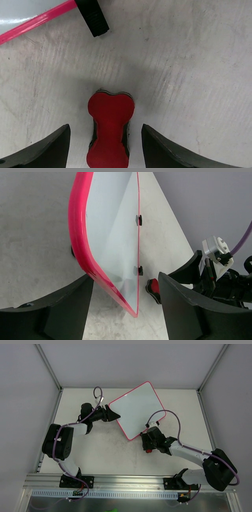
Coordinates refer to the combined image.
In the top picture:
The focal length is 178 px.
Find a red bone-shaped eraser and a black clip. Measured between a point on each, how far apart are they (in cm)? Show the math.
Red bone-shaped eraser: pixel (110, 131), depth ≈ 14.8 cm
Black clip: pixel (92, 16), depth ≈ 12.2 cm
Difference across the image ≈ 8.4 cm
Depth difference = 14.8 - 12.2 = 2.6 cm
Total distance = √(difference across the image² + depth difference²) = √(8.4² + 2.6²) = 8.8 cm
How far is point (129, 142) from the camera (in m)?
0.170
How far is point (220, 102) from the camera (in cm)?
15.3
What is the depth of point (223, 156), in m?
0.165
